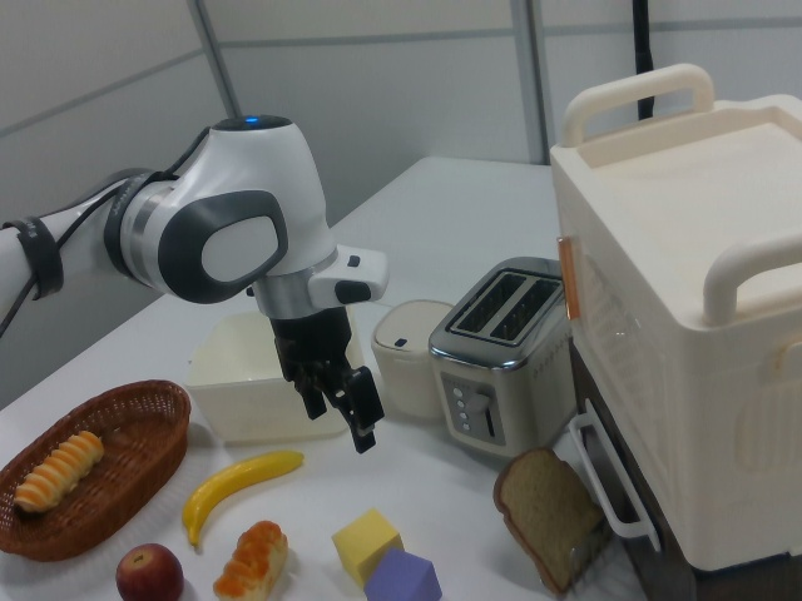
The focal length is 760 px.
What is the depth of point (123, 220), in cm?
63.2
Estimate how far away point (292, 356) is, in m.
0.736
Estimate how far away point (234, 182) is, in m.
0.619
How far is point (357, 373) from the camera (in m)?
0.728
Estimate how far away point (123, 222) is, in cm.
63.1
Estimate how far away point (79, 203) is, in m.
0.667
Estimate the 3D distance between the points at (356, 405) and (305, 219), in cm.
18.7
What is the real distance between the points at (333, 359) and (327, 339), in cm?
2.3
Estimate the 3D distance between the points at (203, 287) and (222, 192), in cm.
7.8
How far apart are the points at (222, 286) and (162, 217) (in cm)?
7.1
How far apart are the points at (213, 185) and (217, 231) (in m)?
0.042
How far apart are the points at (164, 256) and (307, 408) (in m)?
0.305
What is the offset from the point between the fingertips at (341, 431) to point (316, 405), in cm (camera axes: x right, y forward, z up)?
-3.0, 2.5, 2.5
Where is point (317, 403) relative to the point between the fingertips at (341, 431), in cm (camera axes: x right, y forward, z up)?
-2.9, 2.5, 2.6
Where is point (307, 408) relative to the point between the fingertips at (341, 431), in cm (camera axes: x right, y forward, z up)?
-3.9, 1.9, 2.2
